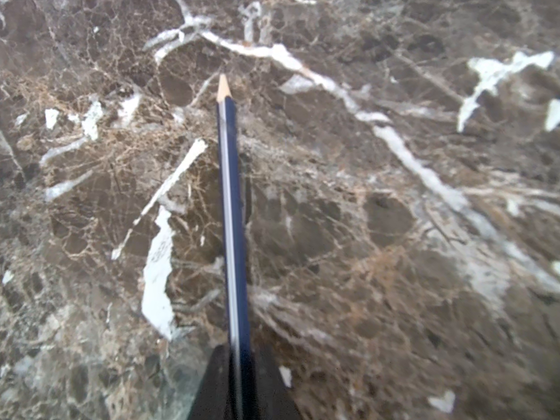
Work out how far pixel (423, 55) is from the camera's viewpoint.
about 12.3 centimeters
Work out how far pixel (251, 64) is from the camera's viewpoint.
about 12.7 centimeters
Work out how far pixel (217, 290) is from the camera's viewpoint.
about 10.7 centimeters
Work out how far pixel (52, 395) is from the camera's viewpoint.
about 10.1 centimeters
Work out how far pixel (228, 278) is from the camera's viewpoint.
about 10.6 centimeters
